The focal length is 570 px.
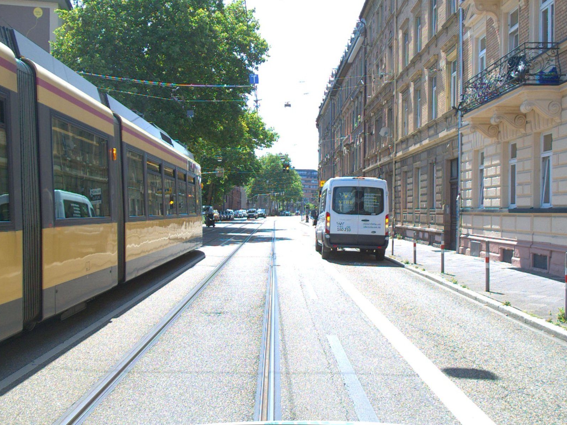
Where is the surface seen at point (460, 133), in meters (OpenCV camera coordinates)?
(6.23, -2.65, 20.23)

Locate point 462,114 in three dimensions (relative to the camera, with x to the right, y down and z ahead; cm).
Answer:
(635, -331, 2034)

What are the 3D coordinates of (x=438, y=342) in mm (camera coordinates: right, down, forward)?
(1854, 1475, 6851)

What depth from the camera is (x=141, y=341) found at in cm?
680

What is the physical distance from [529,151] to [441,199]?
25.9 ft

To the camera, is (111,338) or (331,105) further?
(331,105)

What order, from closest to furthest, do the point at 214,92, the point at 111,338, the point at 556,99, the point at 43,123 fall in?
the point at 43,123 < the point at 111,338 < the point at 556,99 < the point at 214,92

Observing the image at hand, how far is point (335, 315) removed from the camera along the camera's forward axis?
8330 millimetres

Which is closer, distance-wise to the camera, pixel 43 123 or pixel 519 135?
pixel 43 123

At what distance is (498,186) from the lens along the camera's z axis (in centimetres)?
1707

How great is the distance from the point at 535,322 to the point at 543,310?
0.86 meters

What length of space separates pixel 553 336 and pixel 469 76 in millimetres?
13927

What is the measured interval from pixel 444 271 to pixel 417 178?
13.8 metres

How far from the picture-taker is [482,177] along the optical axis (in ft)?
63.1

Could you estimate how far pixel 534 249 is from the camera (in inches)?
575

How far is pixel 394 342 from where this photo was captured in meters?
6.81

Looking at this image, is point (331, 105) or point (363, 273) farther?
point (331, 105)

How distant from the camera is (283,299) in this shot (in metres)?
10.0

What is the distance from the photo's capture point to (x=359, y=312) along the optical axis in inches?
347

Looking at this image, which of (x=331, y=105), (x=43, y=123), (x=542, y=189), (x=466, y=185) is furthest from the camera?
(x=331, y=105)

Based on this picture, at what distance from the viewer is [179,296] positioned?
33.3 ft

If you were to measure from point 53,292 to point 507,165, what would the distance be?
14.0 meters

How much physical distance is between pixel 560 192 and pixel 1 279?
12238 mm
